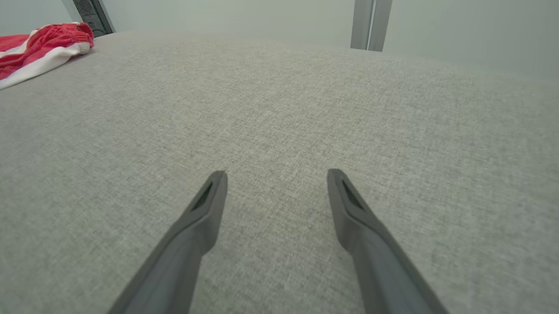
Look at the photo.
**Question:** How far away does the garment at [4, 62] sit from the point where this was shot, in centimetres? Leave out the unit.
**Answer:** 31.9

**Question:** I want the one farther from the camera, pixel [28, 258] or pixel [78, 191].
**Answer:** pixel [78, 191]

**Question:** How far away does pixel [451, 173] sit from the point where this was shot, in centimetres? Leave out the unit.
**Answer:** 12.1

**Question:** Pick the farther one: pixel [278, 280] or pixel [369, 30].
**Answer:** pixel [369, 30]

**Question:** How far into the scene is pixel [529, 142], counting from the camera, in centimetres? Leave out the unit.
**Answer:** 13.5

